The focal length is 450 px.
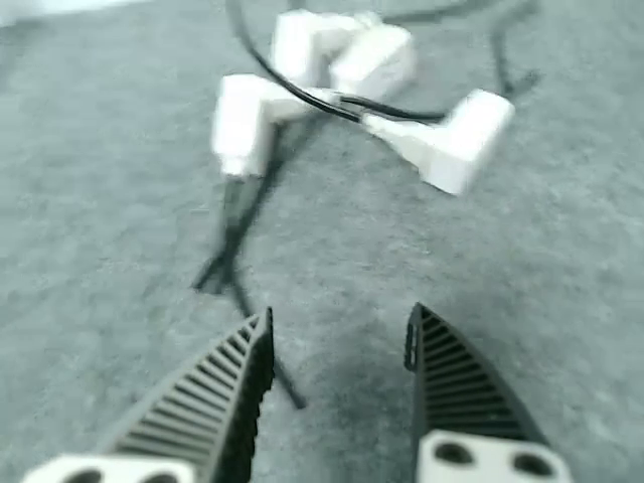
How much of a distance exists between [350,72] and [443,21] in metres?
0.108

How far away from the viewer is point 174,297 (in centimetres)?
21.5

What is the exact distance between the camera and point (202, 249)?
0.229 metres

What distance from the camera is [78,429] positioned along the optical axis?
7.29 inches

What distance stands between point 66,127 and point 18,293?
123 mm

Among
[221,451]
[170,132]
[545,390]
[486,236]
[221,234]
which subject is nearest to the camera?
[221,451]

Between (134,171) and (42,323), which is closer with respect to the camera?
(42,323)

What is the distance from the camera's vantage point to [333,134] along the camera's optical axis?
10.38 inches

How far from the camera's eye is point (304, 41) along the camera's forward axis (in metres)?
0.267

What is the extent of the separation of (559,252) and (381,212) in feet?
0.268

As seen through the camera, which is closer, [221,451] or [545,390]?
[221,451]

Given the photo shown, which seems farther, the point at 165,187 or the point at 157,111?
the point at 157,111

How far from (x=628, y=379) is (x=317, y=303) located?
123 mm

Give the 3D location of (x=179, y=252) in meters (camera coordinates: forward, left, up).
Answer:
(0.230, 0.071, -0.005)

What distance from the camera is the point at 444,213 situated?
22.2 cm

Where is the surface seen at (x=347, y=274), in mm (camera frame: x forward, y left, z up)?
(209, -13, -15)

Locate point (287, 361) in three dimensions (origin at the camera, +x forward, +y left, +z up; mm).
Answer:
(190, 13, -50)

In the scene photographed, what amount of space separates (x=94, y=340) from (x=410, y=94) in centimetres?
21.8

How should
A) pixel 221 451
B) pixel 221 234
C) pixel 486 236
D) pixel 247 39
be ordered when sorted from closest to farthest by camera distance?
pixel 221 451 < pixel 486 236 < pixel 221 234 < pixel 247 39

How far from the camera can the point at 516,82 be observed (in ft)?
0.882

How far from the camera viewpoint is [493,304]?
7.57 inches

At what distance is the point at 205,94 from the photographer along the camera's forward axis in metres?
0.300

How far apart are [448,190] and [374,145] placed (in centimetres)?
5.3
